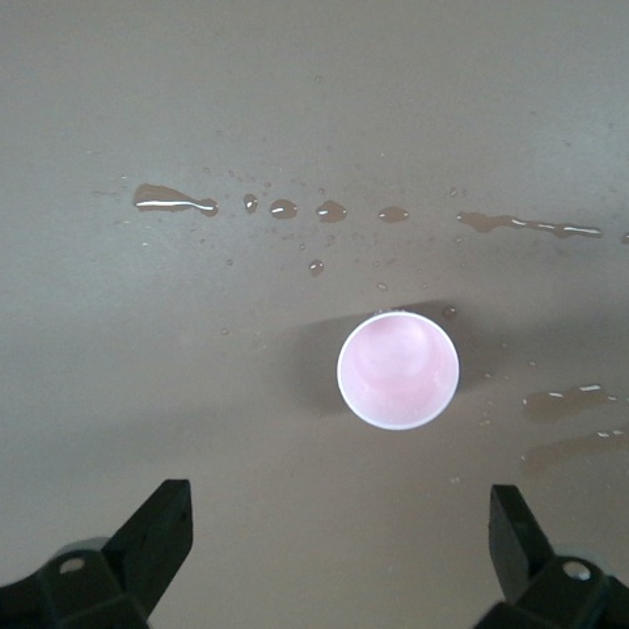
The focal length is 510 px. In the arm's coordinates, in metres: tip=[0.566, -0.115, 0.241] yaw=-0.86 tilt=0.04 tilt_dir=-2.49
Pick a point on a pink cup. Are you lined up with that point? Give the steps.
Pink cup: pixel (397, 363)
Where the gripper would land: (361, 361)
Error right in the image ≈ 0.029 m
Error up in the image ≈ -0.002 m
Image right, in the arm's axes = (cos(yaw), sin(yaw)) = (cos(-0.86), sin(-0.86)) = (0.652, -0.758)
Image up, in the arm's axes = (-sin(yaw), cos(yaw)) = (0.758, 0.652)
Move = error right × image right + error up × image up = 0.029 × (0.652, -0.758) + (-0.002) × (0.758, 0.652) = (0.017, -0.023) m
Goal = tip + move = (0.566, -0.115) + (0.017, -0.023) = (0.583, -0.138) m
Distance to move = √(0.017² + (-0.023)²) = 0.029 m
Lined up (within 0.02 m)? 0.029 ≥ 0.02, so no
